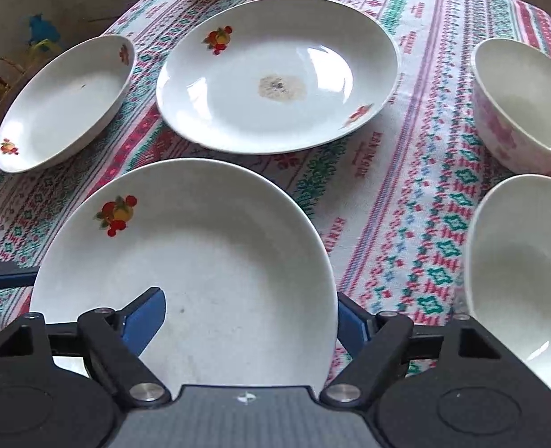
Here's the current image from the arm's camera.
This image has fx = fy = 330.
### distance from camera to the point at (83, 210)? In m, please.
Depth: 0.167 metres.

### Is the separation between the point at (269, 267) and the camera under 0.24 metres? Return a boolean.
True

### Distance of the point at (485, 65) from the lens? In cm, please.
17.9 centimetres from the camera.

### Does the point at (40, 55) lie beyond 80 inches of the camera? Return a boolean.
False

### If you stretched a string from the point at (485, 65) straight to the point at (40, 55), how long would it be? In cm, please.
They're about 136.6 centimetres apart.

